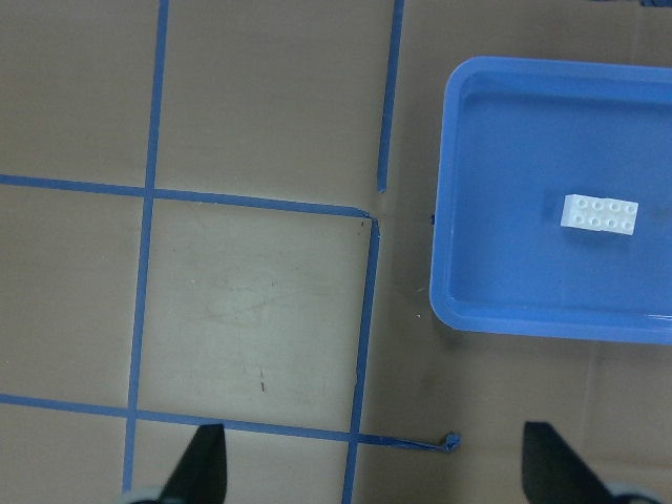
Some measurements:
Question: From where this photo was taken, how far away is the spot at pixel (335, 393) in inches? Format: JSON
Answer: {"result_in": 20.4}

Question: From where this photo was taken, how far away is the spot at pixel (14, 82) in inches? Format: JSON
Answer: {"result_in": 20.0}

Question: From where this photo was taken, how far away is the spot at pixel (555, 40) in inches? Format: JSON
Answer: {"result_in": 19.2}

